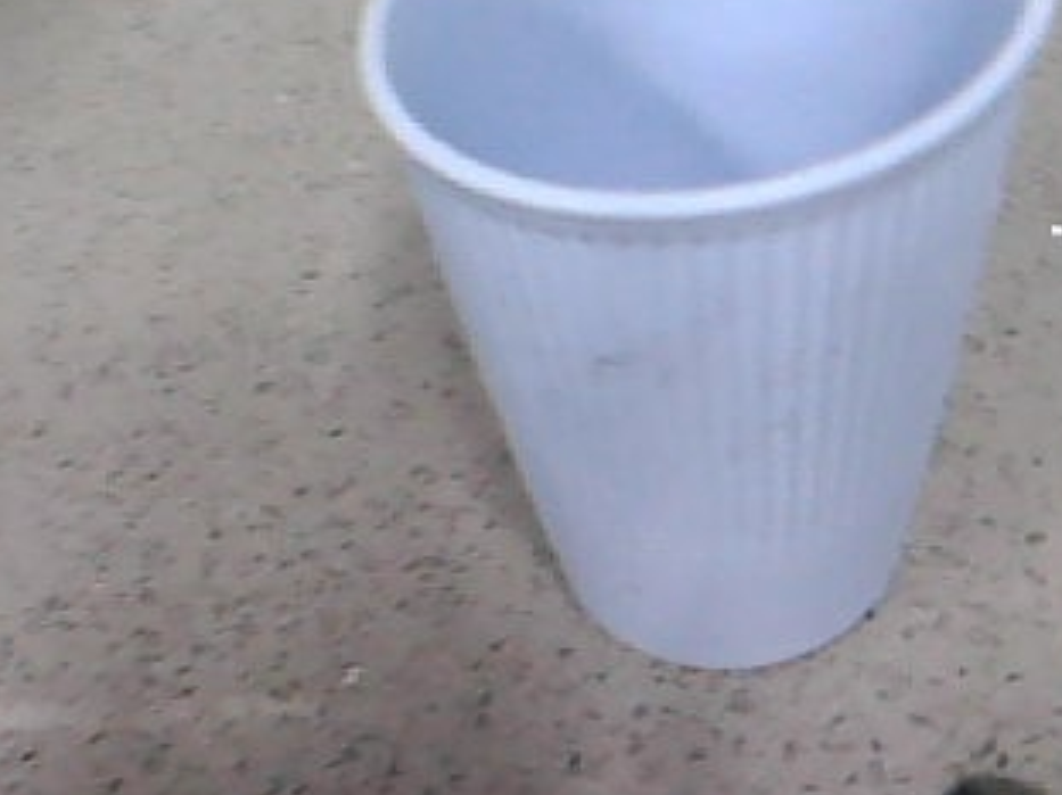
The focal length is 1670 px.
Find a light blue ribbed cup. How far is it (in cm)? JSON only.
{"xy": [694, 69], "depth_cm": 24.7}
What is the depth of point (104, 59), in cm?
41.6
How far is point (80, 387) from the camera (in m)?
0.336
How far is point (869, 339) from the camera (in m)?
0.199
